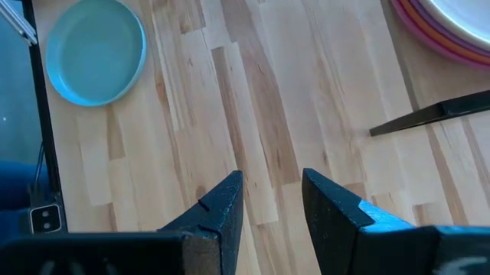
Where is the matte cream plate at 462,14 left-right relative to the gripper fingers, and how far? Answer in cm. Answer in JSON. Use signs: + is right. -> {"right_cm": 13.3}
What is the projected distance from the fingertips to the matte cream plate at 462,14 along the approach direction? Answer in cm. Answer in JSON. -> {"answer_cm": 9.1}
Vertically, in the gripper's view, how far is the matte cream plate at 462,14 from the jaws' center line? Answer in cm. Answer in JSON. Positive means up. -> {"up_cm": 7.5}
